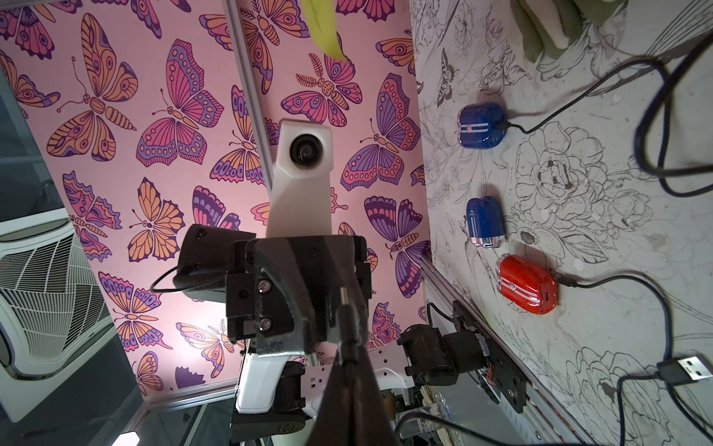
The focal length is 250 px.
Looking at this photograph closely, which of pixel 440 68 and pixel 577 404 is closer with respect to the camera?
pixel 577 404

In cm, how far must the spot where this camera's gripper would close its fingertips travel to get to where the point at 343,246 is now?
7.7

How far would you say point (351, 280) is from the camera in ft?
0.439

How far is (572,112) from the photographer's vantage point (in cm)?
23.1

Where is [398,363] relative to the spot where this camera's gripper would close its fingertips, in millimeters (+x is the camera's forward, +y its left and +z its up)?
(349, -85, -189)

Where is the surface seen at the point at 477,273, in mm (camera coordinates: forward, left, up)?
(455, -231, -93)

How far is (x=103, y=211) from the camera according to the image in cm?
67.5

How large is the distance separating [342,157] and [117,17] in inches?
23.25

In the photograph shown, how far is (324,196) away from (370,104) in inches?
21.88

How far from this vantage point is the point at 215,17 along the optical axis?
584mm

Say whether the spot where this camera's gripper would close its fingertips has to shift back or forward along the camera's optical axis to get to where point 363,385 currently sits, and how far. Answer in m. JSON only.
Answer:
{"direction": "back", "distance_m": 0.022}

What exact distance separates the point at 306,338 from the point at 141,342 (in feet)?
3.171

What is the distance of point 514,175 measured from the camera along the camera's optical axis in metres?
0.318

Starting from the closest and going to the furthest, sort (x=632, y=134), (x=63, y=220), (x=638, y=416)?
(x=632, y=134) < (x=638, y=416) < (x=63, y=220)

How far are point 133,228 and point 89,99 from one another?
309mm

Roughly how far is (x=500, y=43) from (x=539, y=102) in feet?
0.306

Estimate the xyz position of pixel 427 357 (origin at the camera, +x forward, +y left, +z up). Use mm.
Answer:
(438, -135, -226)

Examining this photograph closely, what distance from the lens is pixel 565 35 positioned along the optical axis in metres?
0.212

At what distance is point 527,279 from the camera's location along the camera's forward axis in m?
0.288

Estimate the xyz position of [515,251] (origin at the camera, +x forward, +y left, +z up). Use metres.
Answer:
(0.341, -0.226, -0.042)

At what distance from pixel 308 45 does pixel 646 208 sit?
2.175 ft

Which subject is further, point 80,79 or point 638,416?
point 80,79

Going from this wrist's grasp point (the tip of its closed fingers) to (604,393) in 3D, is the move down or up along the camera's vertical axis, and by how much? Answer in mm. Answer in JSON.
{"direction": "down", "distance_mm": 111}

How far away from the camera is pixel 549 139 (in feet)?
0.850

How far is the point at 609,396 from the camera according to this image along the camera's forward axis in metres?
0.245

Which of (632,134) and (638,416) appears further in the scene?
(638,416)

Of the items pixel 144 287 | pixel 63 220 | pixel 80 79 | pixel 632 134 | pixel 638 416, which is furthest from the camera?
pixel 63 220
